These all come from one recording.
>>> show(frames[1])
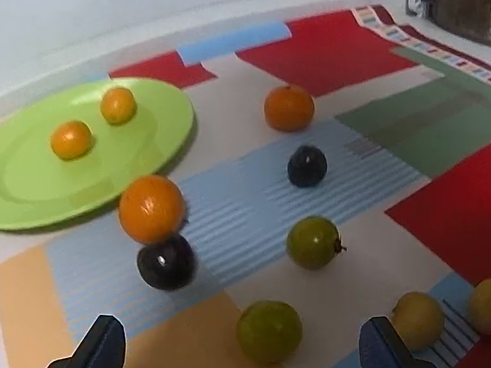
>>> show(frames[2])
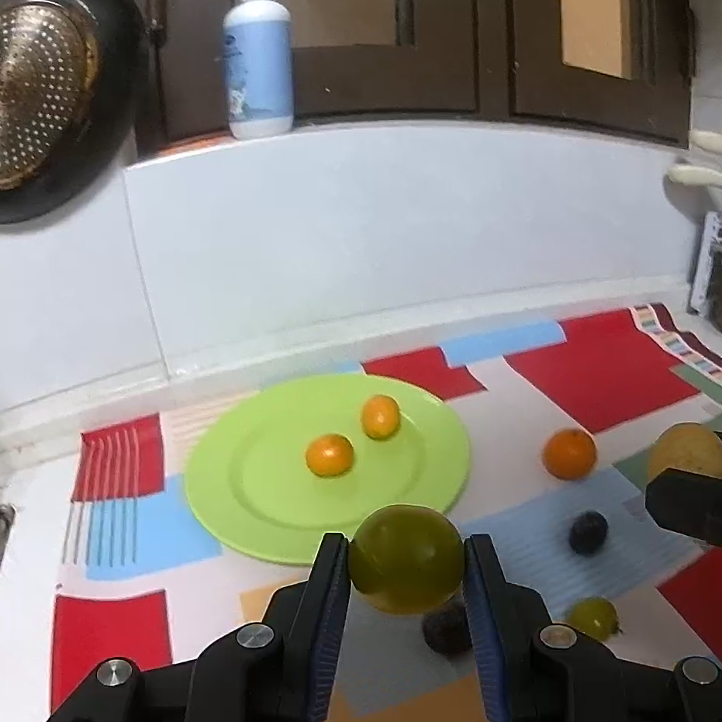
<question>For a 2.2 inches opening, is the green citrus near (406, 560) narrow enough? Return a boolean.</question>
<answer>True</answer>
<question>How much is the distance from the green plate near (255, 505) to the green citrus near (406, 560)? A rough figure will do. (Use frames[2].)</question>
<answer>10 inches.</answer>
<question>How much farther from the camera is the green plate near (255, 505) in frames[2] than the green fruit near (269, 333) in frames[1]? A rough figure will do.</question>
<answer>7 inches.</answer>
